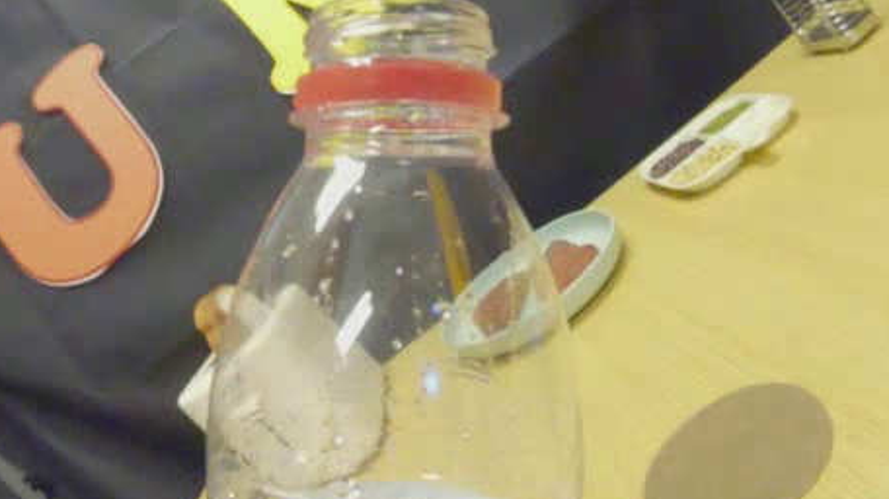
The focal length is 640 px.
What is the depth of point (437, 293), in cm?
8.4
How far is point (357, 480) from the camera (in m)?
0.081
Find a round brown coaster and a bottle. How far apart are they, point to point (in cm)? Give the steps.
Round brown coaster: pixel (741, 459), depth ≈ 23.5 cm
Bottle: pixel (394, 416), depth ≈ 8.2 cm
Gap in the image plane ≈ 16.9 cm
Depth gap = 23.5 - 8.2 = 15.3 cm
Distance = sqrt(gap in the image plane^2 + depth gap^2) = sqrt(16.9^2 + 15.3^2) = 22.8 cm
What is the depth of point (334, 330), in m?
0.084
